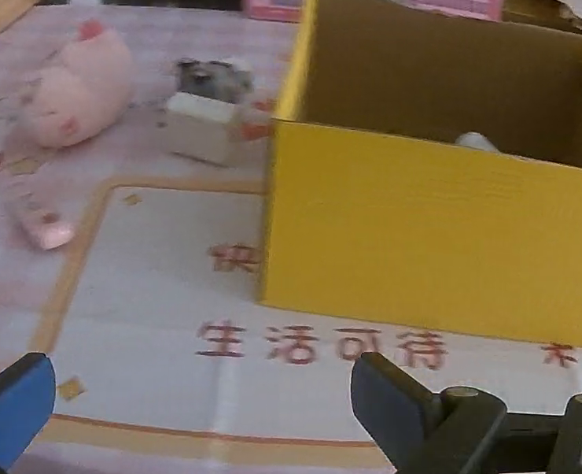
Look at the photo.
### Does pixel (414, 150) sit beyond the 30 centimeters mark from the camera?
Nope

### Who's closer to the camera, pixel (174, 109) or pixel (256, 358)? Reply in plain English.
Comparing pixel (174, 109) and pixel (256, 358), the smaller distance from the camera belongs to pixel (256, 358).

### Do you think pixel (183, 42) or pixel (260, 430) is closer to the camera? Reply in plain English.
Of pixel (183, 42) and pixel (260, 430), the one in front from the camera's view is pixel (260, 430).

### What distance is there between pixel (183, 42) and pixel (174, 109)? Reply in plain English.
In the real scene, pixel (183, 42) and pixel (174, 109) are separated by 23.6 centimeters, point to point.

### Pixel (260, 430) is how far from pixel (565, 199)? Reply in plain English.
The real-world distance between pixel (565, 199) and pixel (260, 430) is approximately 18.3 centimeters.

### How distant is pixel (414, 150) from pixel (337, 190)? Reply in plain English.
Straight-line distance, pixel (337, 190) to pixel (414, 150): 4.1 centimeters.

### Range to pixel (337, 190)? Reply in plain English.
Along the camera's viewing axis, pixel (337, 190) is 27.5 centimeters out.

